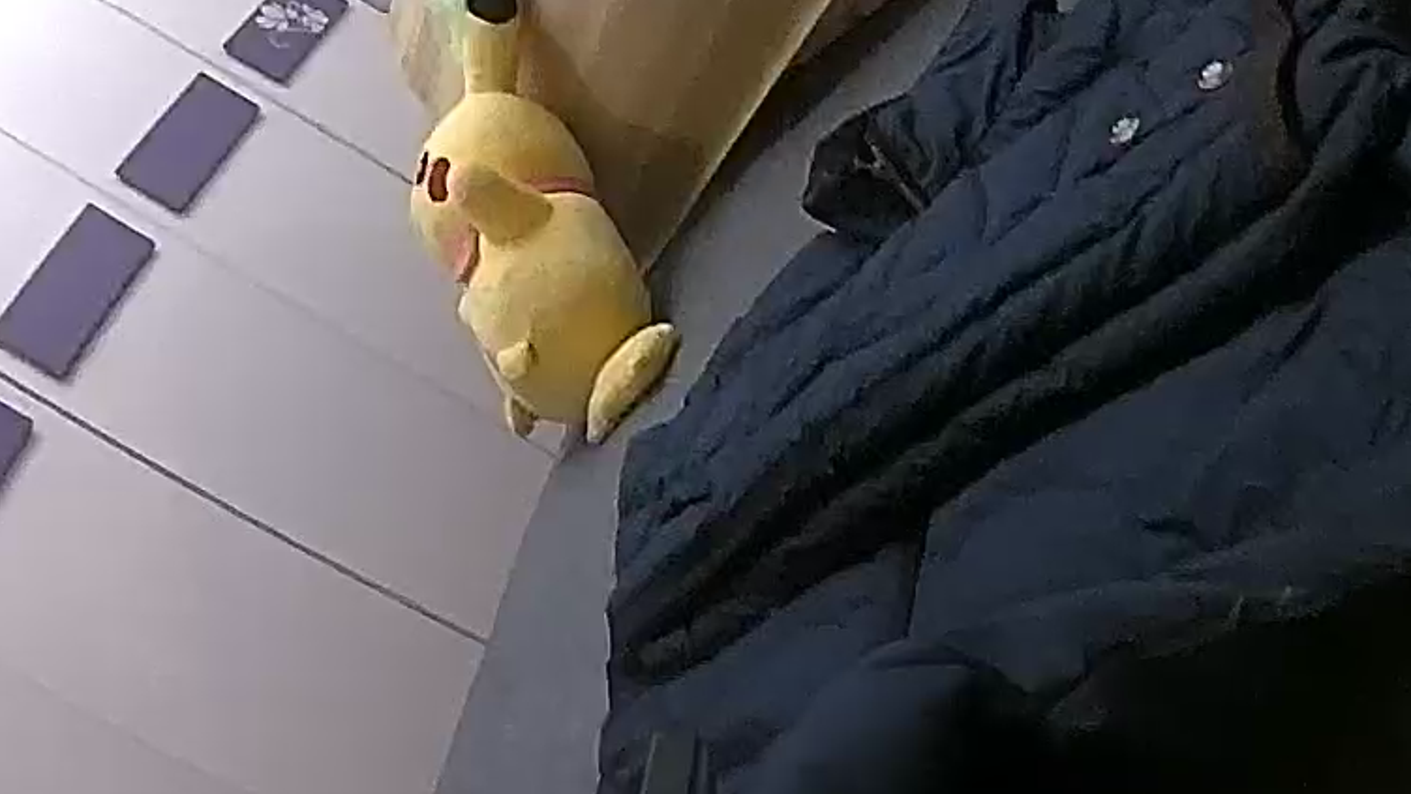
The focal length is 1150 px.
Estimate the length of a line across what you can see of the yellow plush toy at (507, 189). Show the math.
Physical size: about 15.9 cm
Endpoints: (416, 225), (584, 160)
Size in pixels = sqrt((584 - 416)^2 + (225 - 160)^2) = 180 px
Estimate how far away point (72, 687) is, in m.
1.394
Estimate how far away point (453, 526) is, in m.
1.850
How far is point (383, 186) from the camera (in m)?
2.044
